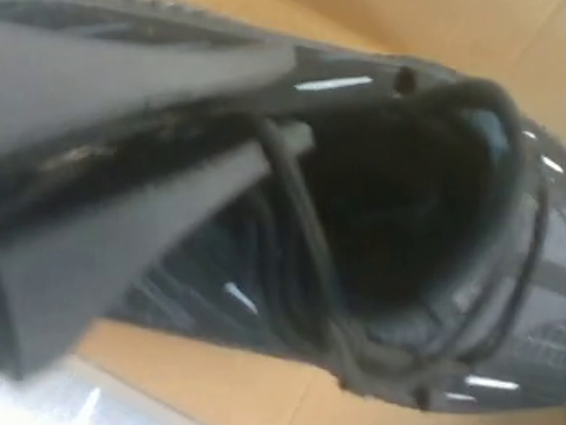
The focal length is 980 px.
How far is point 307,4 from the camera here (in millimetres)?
457

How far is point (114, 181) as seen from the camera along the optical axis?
155 millimetres

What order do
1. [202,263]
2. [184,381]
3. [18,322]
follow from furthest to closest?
[184,381] > [202,263] > [18,322]

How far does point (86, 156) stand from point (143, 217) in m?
0.014

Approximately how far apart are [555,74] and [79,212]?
1.042 feet

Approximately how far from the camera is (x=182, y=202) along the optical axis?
0.159 meters

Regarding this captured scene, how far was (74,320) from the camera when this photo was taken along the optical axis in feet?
0.475

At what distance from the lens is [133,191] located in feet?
0.501

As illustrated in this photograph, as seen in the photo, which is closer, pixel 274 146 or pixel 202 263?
pixel 274 146

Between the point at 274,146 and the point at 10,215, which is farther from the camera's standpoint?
the point at 274,146

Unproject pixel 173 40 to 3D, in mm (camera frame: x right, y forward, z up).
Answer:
(-18, 164, 29)

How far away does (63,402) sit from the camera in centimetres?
44.1

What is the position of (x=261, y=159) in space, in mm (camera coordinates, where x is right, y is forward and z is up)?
(-4, 166, 9)

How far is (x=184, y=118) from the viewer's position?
0.523 ft

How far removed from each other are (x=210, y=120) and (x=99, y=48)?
2.4 centimetres

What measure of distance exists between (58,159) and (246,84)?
0.035 meters

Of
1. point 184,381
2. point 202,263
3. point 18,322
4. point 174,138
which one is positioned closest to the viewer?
point 18,322

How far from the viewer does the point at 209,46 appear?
16.4 centimetres

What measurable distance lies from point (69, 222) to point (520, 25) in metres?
0.297

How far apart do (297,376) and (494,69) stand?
0.162 m

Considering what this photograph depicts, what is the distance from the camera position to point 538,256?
0.180 m

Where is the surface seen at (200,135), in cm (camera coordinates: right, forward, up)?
(-1.4, 16.4, 1.3)

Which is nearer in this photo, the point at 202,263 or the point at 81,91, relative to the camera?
the point at 81,91
